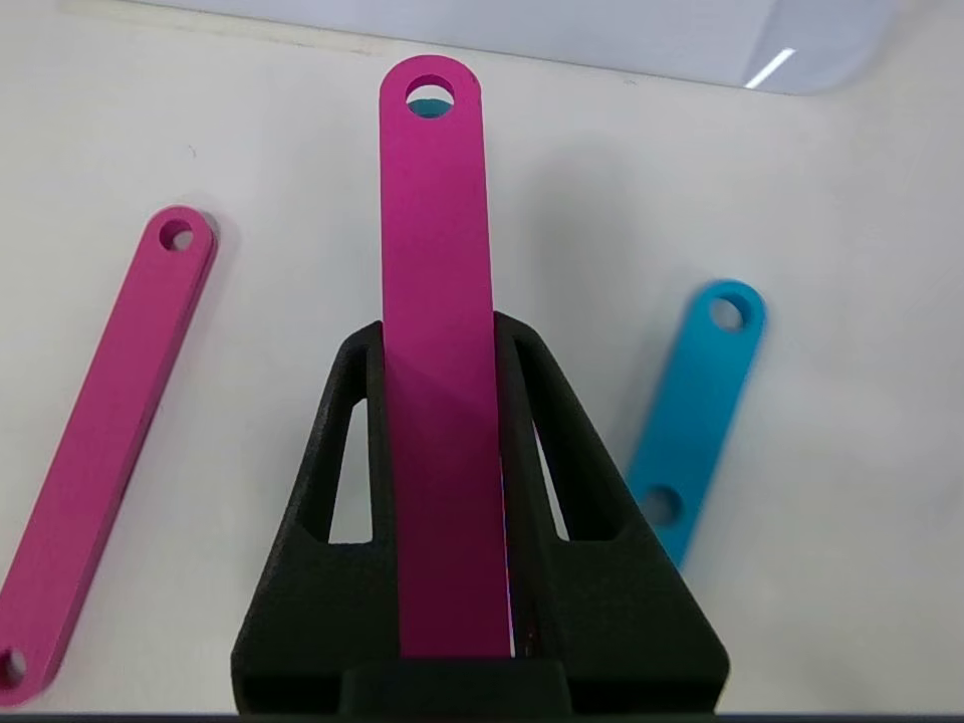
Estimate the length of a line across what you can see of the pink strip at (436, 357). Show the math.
Physical span ~ 2.0 cm
Edge pixels: (385, 360), (495, 354)
Span in the image = sqrt((495 - 385)**2 + (360 - 354)**2) = 110 px
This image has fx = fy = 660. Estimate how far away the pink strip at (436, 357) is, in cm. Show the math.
Depth = focal length * physical span / span in the image = 660 * 2.0 / 110 = 12.0 cm
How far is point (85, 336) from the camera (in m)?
0.175
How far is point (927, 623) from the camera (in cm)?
14.9
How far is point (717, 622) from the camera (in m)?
0.152
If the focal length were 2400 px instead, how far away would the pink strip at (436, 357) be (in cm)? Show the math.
Depth = focal length * physical span / span in the image = 2400 * 2.0 / 110 = 43.6 cm
